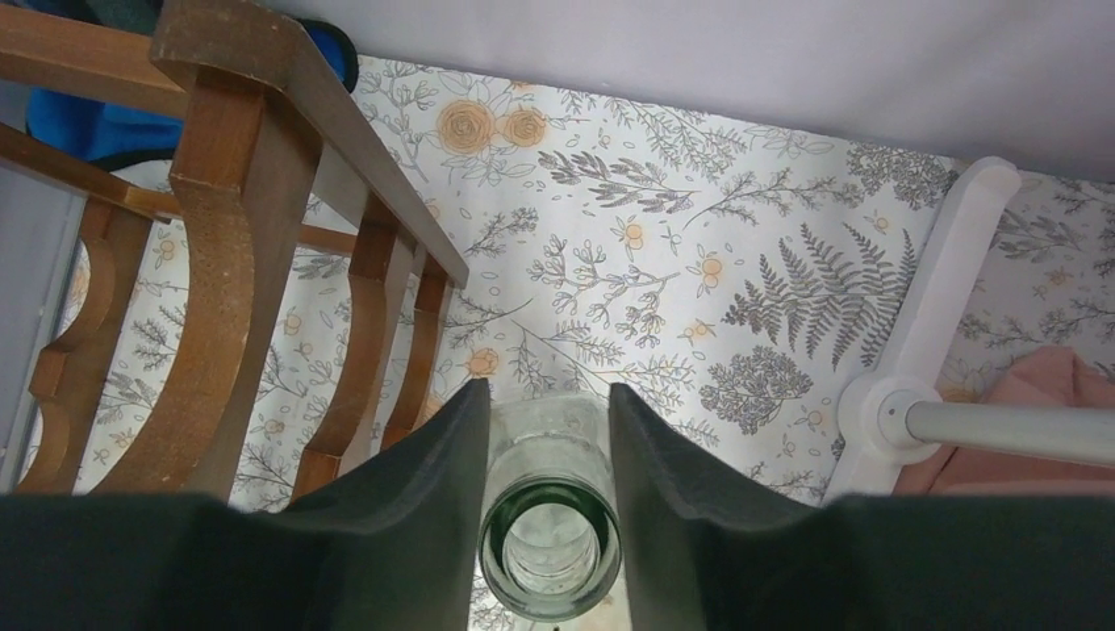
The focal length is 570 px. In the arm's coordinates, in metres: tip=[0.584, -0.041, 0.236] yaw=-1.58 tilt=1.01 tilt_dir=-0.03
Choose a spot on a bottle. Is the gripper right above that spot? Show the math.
Bottle: at (551, 555)
Where the gripper would land: (543, 395)
Gap right in the image ≈ -0.001 m
Gap up in the image ≈ -0.033 m
Image right, in the arm's axes = (cos(yaw), sin(yaw)) = (cos(-1.58), sin(-1.58)) = (-0.009, -1.000)
Image up, in the arm's axes = (-sin(yaw), cos(yaw)) = (1.000, -0.009)
Move = gap right * image right + gap up * image up = -0.001 * (-0.009, -1.000) + (-0.033) * (1.000, -0.009) = (-0.033, 0.001) m
New position = tip + move = (0.584, -0.041) + (-0.033, 0.001) = (0.551, -0.040) m
Length of the move = sqrt((-0.033)^2 + 0.001^2) = 0.033 m
Lined up (within 0.02 m)? 0.033 >= 0.02, so no
